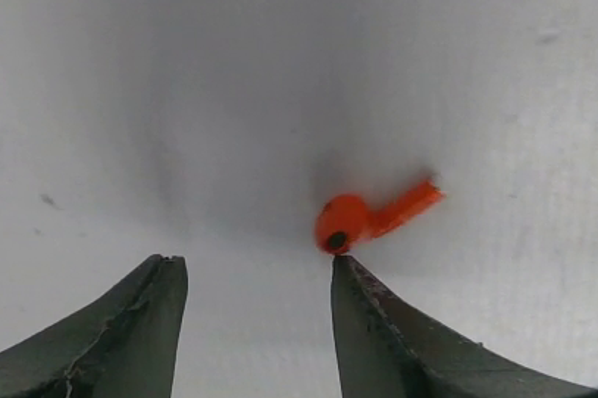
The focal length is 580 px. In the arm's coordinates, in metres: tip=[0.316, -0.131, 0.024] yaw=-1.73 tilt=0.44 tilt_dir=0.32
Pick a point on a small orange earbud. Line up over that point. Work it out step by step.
Small orange earbud: pixel (346, 223)
Where the gripper would land: (261, 246)
Offset right in the image ~ 0.023 m
Offset up in the image ~ 0.015 m
Image right, in the arm's axes = (cos(yaw), sin(yaw)) = (cos(-1.73), sin(-1.73)) = (-0.159, -0.987)
Image up, in the arm's axes = (-sin(yaw), cos(yaw)) = (0.987, -0.159)
Move = offset right * image right + offset up * image up = 0.023 * (-0.159, -0.987) + 0.015 * (0.987, -0.159) = (0.011, -0.025) m
Goal = tip + move = (0.316, -0.131) + (0.011, -0.025) = (0.327, -0.156) m
Length of the move = sqrt(0.011**2 + (-0.025)**2) = 0.027 m
Lined up before the move (within 0.02 m)? 0.027 >= 0.02, so no
